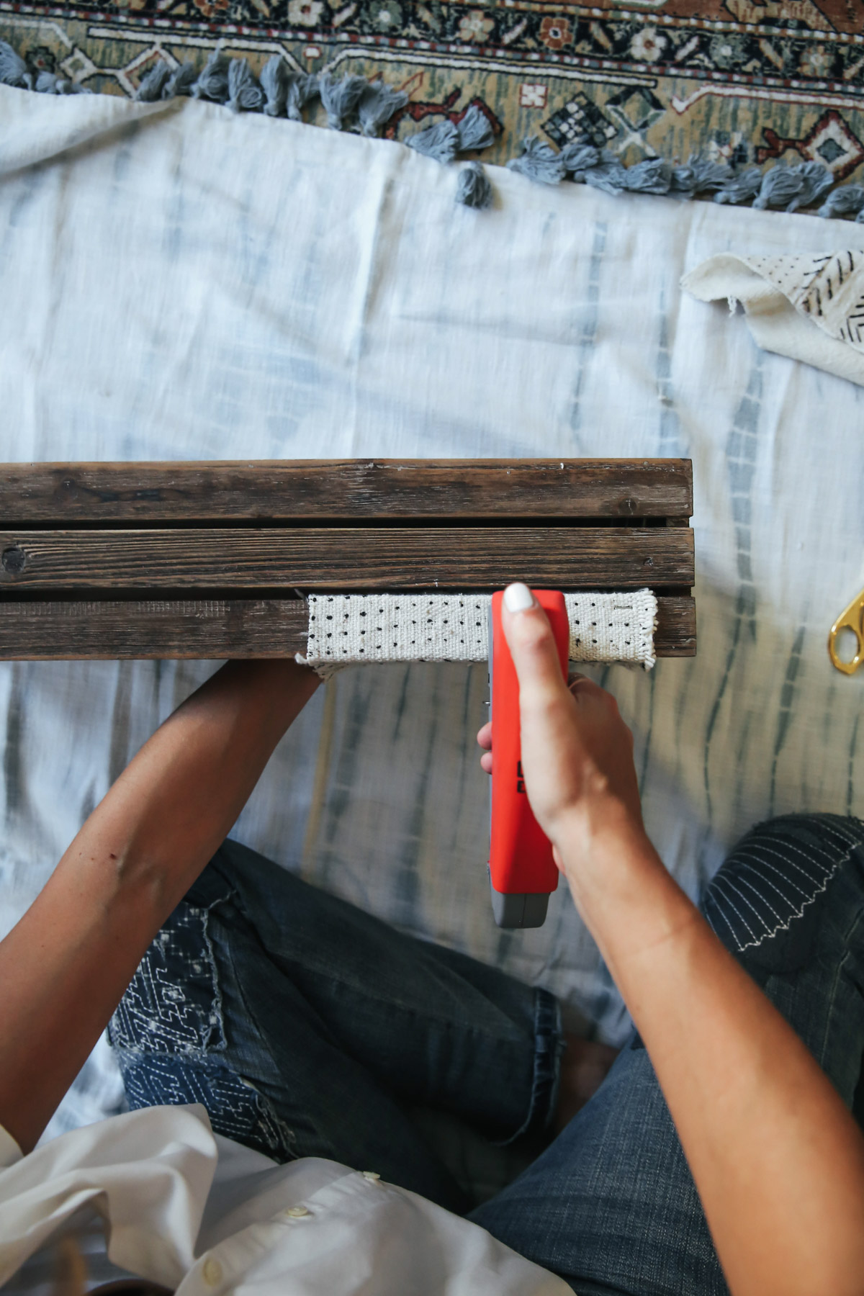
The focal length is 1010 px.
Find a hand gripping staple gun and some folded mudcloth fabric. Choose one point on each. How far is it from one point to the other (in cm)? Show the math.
Hand gripping staple gun: at (507, 782), depth ≈ 53.0 cm
Folded mudcloth fabric: at (469, 628), depth ≈ 58.9 cm
Offset across the image ≈ 8.3 cm
Depth offset = 58.9 - 53.0 = 5.9 cm
Total distance = sqrt(offset across the image^2 + depth offset^2) = sqrt(8.3^2 + 5.9^2) = 10.2 cm
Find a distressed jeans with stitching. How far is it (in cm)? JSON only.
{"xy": [330, 1030], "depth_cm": 68.4}
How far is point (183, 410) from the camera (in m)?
0.775
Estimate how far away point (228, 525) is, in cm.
61.6
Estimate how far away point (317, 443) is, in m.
0.775
